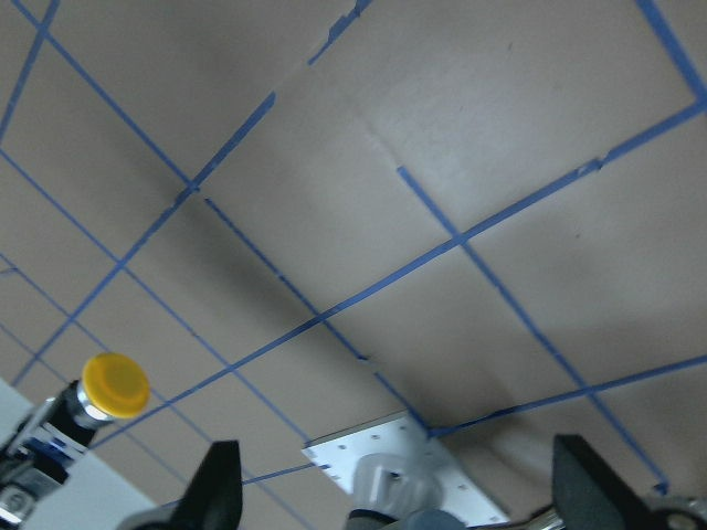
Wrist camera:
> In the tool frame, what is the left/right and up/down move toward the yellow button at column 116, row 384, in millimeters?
182 millimeters to the left, then 50 millimeters down
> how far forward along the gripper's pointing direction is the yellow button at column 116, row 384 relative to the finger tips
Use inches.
approximately 7.8 inches
